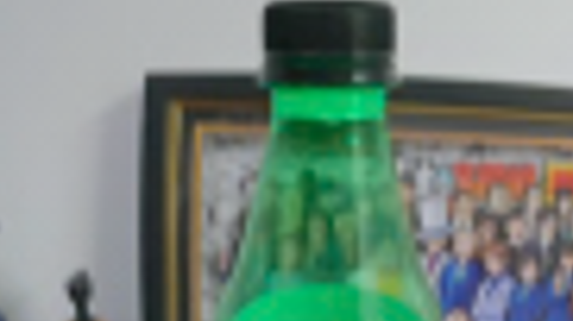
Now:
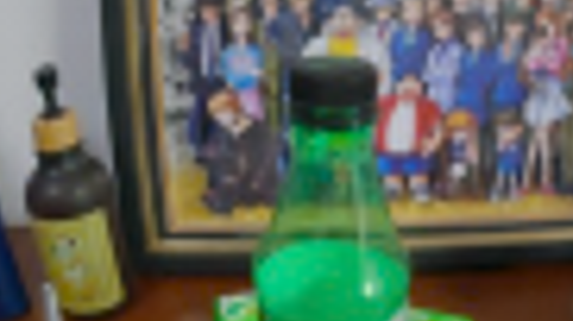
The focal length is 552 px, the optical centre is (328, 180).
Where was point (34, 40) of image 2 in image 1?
[72, 224]
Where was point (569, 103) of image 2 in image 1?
out of view
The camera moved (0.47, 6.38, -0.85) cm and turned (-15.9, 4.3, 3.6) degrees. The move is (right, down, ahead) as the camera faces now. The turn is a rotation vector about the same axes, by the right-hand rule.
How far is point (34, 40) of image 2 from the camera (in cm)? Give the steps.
In image 1: (72, 224)
Lens distortion: too large to triangulate
Depth: about 48.3 cm
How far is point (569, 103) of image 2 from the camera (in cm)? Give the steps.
In image 1: out of view, so can't triangulate
Depth: about 45.9 cm
